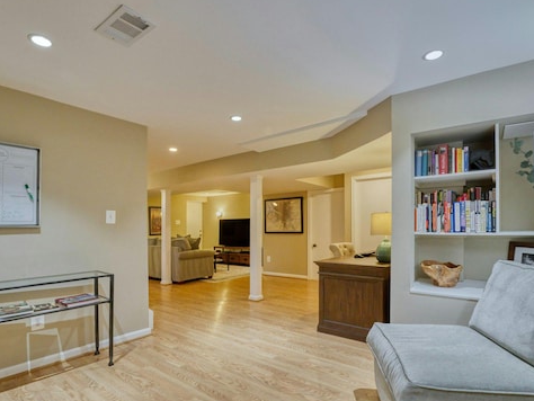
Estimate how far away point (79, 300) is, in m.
2.41
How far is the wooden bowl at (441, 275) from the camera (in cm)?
245.7
